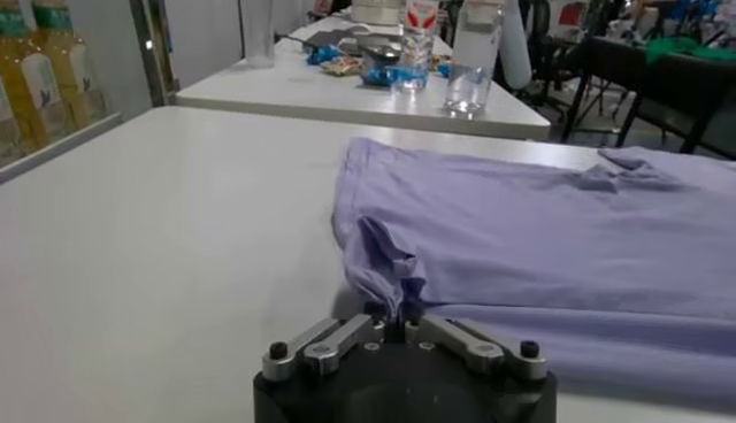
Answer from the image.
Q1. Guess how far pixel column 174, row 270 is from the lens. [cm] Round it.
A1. 24cm

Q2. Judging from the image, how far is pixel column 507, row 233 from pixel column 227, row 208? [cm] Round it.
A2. 23cm

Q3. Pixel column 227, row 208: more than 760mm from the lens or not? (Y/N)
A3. N

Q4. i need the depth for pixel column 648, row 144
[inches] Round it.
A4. 119in

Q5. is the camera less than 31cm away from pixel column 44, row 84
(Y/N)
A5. N

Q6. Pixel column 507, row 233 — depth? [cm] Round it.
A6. 31cm

